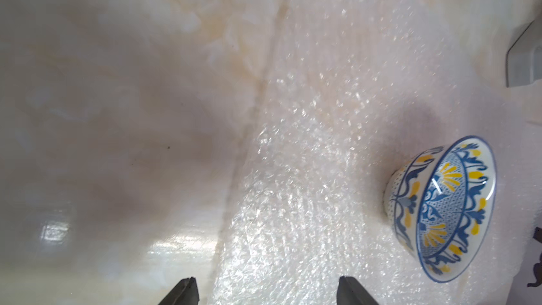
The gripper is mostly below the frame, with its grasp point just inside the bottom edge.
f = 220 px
Measure the sideways offset of the bowl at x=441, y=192 from the jaws. Use a full sentence. The TCP must translate sideways to align with the bowl, by 18.8 cm to the right.
Tell me the along-axis distance from the gripper's tips to the bowl. Use a full sentence. Looking down the gripper's axis, the fingertips are behind the bowl by 13.4 cm.
How far are the pincers' tips from the bubble wrap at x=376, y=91? Use a full sentence. From the fingertips, the distance to the bubble wrap comes to 17.6 cm.
